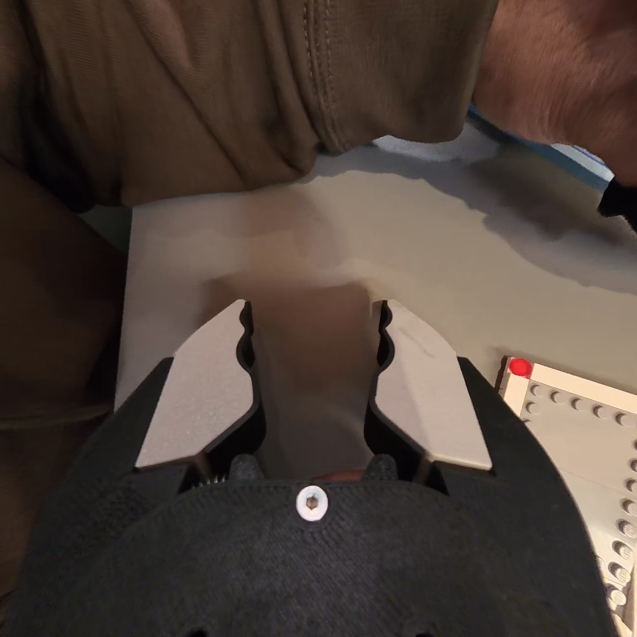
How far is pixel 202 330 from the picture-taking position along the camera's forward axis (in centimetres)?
10.3

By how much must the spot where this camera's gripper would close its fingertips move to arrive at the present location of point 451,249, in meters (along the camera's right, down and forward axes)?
(0.075, -0.030, 0.004)

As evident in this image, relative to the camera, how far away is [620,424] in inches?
4.47

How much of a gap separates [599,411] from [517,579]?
0.12 meters

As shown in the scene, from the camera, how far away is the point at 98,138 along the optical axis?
0.481 ft

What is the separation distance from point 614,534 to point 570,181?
0.549 feet

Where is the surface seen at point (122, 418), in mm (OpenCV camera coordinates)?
(-51, 26, 70)

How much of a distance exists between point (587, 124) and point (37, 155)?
253mm

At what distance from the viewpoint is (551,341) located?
0.13 meters

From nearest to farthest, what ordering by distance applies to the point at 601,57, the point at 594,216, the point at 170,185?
1. the point at 601,57
2. the point at 594,216
3. the point at 170,185

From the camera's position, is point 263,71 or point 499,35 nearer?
point 499,35

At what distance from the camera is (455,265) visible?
146mm

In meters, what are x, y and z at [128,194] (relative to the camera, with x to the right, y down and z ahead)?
(-0.124, -0.081, 0.175)

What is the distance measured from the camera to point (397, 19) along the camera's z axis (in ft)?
0.29

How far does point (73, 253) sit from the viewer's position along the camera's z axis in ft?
0.49

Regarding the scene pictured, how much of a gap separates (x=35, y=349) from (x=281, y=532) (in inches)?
6.25

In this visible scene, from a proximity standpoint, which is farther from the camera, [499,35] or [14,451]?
[14,451]

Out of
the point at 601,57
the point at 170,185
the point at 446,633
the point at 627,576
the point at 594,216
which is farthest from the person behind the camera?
the point at 170,185

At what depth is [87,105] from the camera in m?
0.14

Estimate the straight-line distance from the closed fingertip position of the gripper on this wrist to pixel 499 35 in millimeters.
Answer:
117

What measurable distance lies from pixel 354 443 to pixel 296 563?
0.321 ft

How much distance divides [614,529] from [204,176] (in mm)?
264

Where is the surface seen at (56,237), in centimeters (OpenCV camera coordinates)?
(-13.9, -4.3, 14.2)

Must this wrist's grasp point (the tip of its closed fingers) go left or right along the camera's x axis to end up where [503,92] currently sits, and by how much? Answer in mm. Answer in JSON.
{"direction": "right", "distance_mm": 66}

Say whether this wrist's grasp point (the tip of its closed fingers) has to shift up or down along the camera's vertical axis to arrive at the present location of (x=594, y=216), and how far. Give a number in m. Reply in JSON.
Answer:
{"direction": "up", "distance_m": 0.045}

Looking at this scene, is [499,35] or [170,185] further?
[170,185]

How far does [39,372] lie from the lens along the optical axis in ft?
0.43
